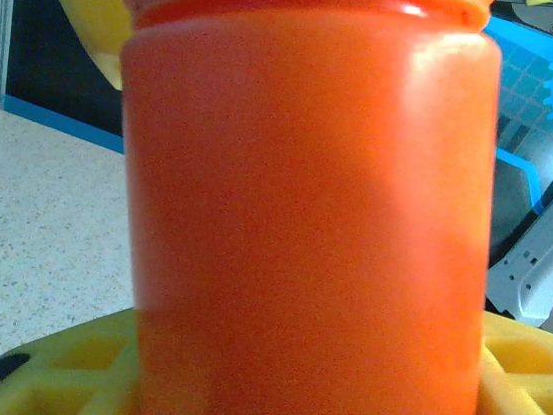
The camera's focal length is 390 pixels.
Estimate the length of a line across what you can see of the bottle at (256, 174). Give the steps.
True size ≈ 5.0 cm
Endpoints: (127, 174), (493, 174)
Size in the image = 493 - 127 = 366 px
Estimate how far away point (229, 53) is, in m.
0.043
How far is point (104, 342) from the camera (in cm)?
6.8
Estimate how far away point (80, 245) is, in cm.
45.0
